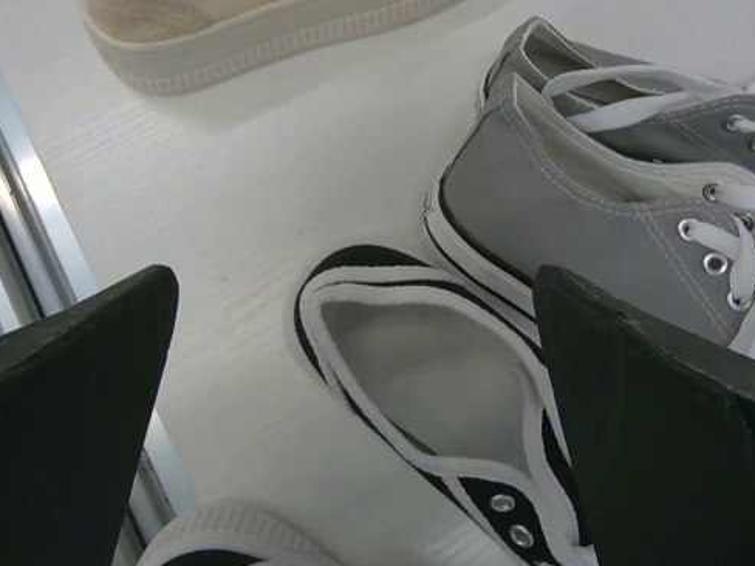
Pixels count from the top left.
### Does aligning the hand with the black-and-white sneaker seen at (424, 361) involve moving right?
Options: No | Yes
Yes

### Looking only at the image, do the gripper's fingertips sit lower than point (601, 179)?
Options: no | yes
yes

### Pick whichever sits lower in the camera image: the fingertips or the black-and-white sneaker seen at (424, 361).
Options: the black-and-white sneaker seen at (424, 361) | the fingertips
the black-and-white sneaker seen at (424, 361)

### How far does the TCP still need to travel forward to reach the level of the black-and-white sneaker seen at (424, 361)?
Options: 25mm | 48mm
48mm

